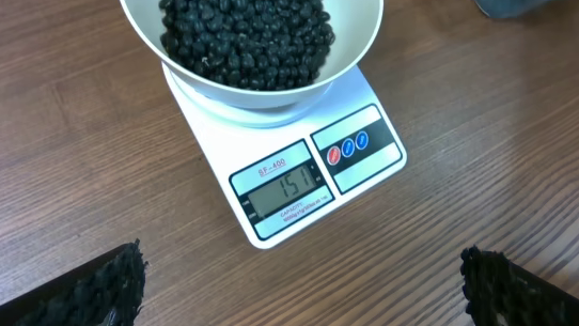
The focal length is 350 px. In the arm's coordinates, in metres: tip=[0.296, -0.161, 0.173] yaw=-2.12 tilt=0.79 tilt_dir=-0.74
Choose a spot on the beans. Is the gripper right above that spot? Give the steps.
Beans: at (249, 24)
Spot straight below the gripper: (265, 257)
Gap right in the picture ≈ -0.026 m
Gap up in the picture ≈ 0.168 m
Picture right, in the arm's axes = (cos(yaw), sin(yaw)) = (cos(-2.12), sin(-2.12)) = (-0.522, -0.853)
Picture up, in the arm's axes = (-sin(yaw), cos(yaw)) = (0.853, -0.522)
Move = gap right × picture right + gap up × picture up = -0.026 × (-0.522, -0.853) + 0.168 × (0.853, -0.522) = (0.157, -0.066) m
New position = tip + move = (0.296, -0.161) + (0.157, -0.066) = (0.453, -0.227) m
Distance to move = √(0.157² + (-0.066)²) = 0.170 m
Lined up (within 0.02 m)? 0.170 ≥ 0.02, so no
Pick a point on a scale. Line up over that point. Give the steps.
Scale: at (290, 187)
Spot straight below the gripper: (265, 257)
Gap right in the picture ≈ 0.015 m
Gap up in the picture ≈ 0.052 m
Picture right, in the arm's axes = (cos(yaw), sin(yaw)) = (cos(-2.12), sin(-2.12)) = (-0.522, -0.853)
Picture up, in the arm's axes = (-sin(yaw), cos(yaw)) = (0.853, -0.522)
Move = gap right × picture right + gap up × picture up = 0.015 × (-0.522, -0.853) + 0.052 × (0.853, -0.522) = (0.037, -0.040) m
New position = tip + move = (0.296, -0.161) + (0.037, -0.040) = (0.333, -0.201) m
Distance to move = √(0.037² + (-0.040)²) = 0.054 m
Lined up already (within 0.02 m)? 0.054 ≥ 0.02, so no
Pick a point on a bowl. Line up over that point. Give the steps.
Bowl: at (365, 24)
Spot straight below the gripper: (265, 257)
Gap right in the picture ≈ 0.055 m
Gap up in the picture ≈ 0.156 m
Picture right, in the arm's axes = (cos(yaw), sin(yaw)) = (cos(-2.12), sin(-2.12)) = (-0.522, -0.853)
Picture up, in the arm's axes = (-sin(yaw), cos(yaw)) = (0.853, -0.522)
Move = gap right × picture right + gap up × picture up = 0.055 × (-0.522, -0.853) + 0.156 × (0.853, -0.522) = (0.104, -0.128) m
New position = tip + move = (0.296, -0.161) + (0.104, -0.128) = (0.400, -0.289) m
Distance to move = √(0.104² + (-0.128)²) = 0.165 m
Lined up already (within 0.02 m)? 0.165 ≥ 0.02, so no
